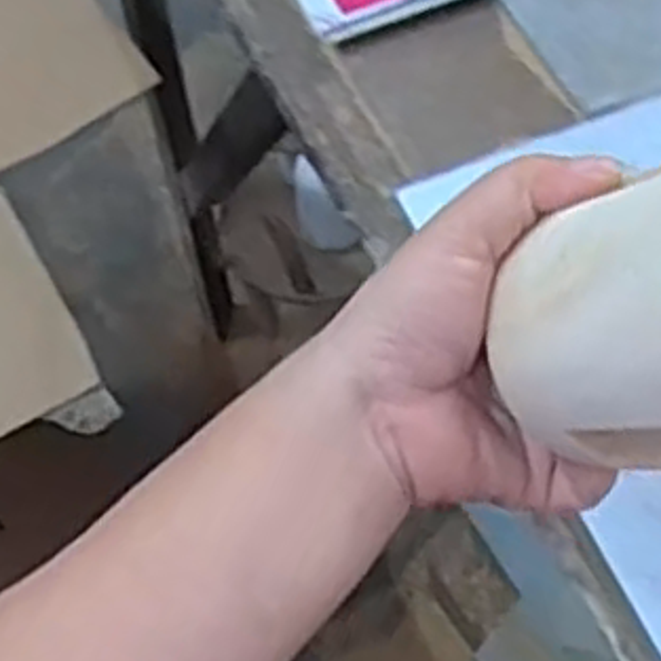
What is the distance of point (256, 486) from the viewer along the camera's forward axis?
32.0 centimetres

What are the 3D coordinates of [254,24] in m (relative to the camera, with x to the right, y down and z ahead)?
(-0.041, -0.165, 0.658)

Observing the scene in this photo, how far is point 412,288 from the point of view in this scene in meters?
0.332

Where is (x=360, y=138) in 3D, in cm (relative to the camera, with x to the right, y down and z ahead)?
(1.4, -9.3, 58.9)

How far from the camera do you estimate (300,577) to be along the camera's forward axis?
1.058 ft

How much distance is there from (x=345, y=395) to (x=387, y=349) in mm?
17

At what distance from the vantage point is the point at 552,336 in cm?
30.9

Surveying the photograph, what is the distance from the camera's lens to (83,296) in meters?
1.362

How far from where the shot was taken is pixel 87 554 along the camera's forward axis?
32.8cm

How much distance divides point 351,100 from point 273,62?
72 mm

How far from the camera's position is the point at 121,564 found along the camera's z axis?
1.050 feet

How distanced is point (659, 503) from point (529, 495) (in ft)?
0.343

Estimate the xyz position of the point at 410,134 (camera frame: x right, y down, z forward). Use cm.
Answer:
(3.7, -9.1, 56.3)

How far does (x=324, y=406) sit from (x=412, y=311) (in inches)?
1.38

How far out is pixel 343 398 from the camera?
327 millimetres

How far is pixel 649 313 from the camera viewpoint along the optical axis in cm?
26.6
